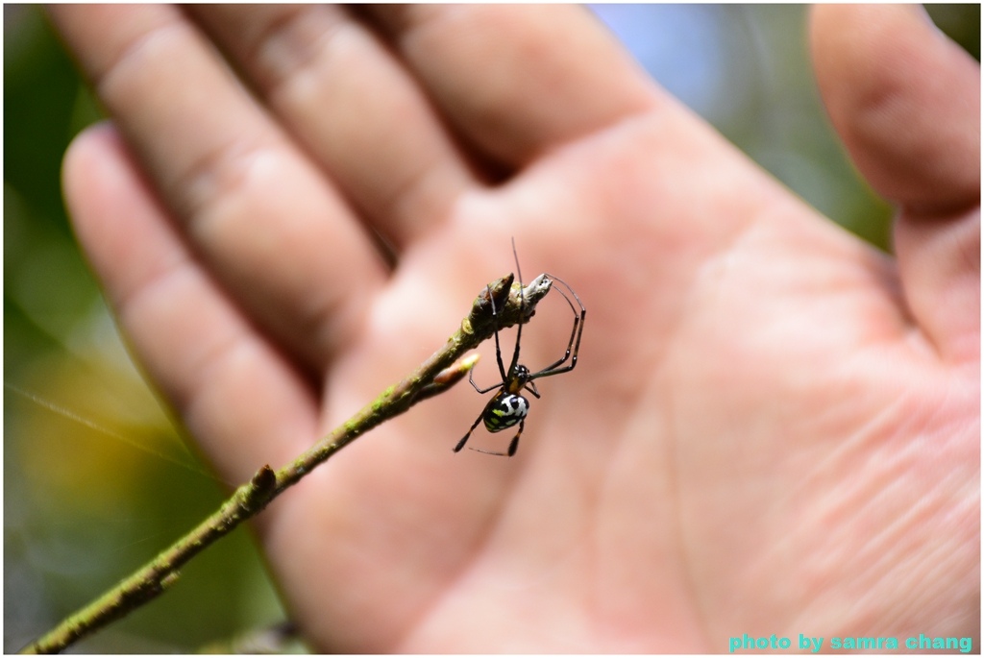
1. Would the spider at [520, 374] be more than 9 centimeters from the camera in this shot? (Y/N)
Y
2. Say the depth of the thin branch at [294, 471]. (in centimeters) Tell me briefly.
The thin branch at [294, 471] sits 8.9 centimeters from the camera.
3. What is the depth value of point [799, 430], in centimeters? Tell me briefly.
Point [799, 430] sits 16.6 centimeters from the camera.
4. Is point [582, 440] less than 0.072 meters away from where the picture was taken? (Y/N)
N
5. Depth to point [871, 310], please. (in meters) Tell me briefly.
Relative to the camera, point [871, 310] sits at a depth of 0.172 meters.
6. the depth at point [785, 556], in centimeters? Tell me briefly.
The range from the camera to point [785, 556] is 16.1 centimeters.
